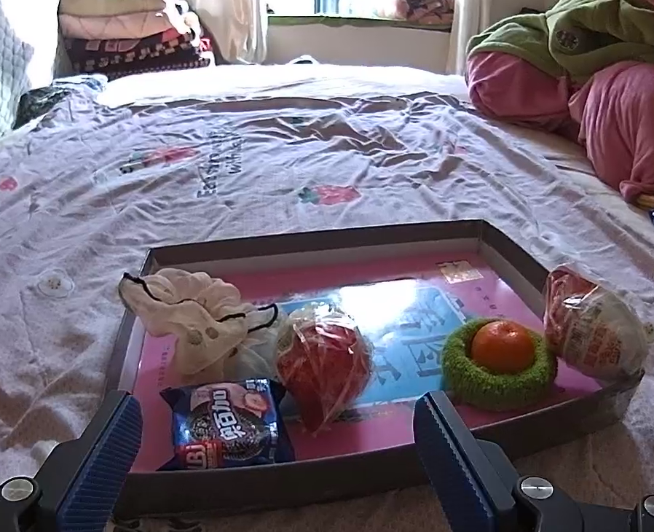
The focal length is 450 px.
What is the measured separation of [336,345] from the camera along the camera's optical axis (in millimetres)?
218

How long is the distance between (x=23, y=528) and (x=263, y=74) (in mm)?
1482

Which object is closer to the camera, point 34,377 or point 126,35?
point 34,377

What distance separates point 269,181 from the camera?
1.809 ft

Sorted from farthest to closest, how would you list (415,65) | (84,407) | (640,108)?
(415,65) → (640,108) → (84,407)

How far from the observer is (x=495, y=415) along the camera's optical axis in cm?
23.3

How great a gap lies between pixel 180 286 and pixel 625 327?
0.860ft

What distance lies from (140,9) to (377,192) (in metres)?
1.62

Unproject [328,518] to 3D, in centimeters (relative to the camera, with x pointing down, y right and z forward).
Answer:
(11.6, 0.3, 18.5)

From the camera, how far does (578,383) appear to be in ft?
0.81

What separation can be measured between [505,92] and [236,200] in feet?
2.44

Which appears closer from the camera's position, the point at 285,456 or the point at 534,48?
the point at 285,456

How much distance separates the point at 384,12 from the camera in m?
2.79

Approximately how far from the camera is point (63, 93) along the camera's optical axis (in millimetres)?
1098

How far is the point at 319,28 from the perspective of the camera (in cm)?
261.4

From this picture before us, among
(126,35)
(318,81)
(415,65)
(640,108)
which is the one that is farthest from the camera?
(415,65)

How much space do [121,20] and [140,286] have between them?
71.68 inches

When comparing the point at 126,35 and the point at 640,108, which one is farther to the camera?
the point at 126,35

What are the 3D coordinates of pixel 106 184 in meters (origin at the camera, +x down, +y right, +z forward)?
(-0.107, -0.282, 0.525)

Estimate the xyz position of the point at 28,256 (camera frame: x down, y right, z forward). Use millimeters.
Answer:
(-11, -286, 366)

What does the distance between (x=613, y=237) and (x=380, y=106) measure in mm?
597

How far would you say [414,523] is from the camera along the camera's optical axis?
7.23 inches

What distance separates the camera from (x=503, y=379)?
0.761 ft
